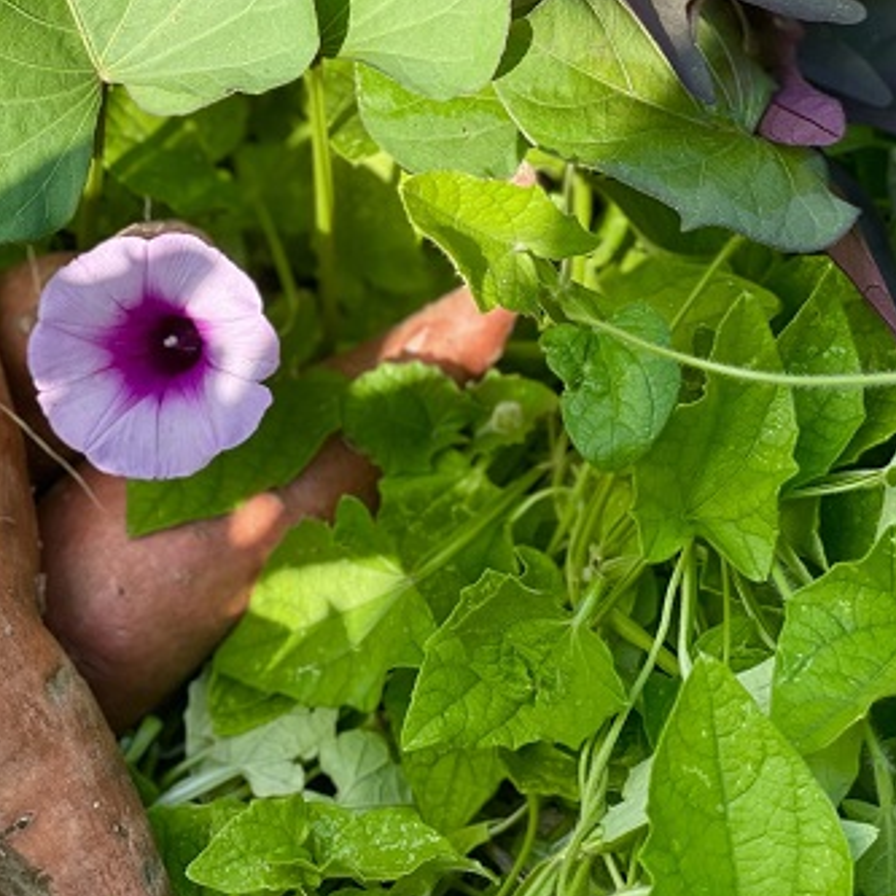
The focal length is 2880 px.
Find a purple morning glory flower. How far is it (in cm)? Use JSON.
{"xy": [152, 353], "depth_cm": 61.1}
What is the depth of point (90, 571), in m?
0.639
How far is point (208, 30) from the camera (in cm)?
59.6
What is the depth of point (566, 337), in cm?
58.7
